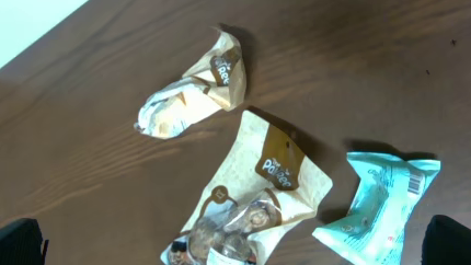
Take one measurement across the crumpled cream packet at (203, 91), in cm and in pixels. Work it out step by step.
True size ≈ 16.2 cm
Edges: (157, 137), (241, 54)
Size in the image = √((241 - 157)² + (137 - 54)²) = 118 px
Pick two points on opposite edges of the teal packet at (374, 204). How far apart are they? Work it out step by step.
True size ≈ 11.4 cm
Edges: (352, 263), (394, 155)
Size in the image = √((394 - 352)² + (263 - 155)²) = 116 px
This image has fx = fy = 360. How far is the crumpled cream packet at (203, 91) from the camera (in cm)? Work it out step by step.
Distance from the camera = focal length × true size / size in the image = 360 × 16.2 / 118 = 49.4 cm
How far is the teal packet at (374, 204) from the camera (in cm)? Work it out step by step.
Distance from the camera = focal length × true size / size in the image = 360 × 11.4 / 116 = 35.4 cm
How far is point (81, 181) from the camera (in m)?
0.598
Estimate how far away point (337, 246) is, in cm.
35.2
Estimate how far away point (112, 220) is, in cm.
54.9
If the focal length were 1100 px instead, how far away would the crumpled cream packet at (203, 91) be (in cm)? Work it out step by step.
Distance from the camera = focal length × true size / size in the image = 1100 × 16.2 / 118 = 151.0 cm
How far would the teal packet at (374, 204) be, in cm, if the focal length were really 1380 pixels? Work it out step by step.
Distance from the camera = focal length × true size / size in the image = 1380 × 11.4 / 116 = 135.6 cm
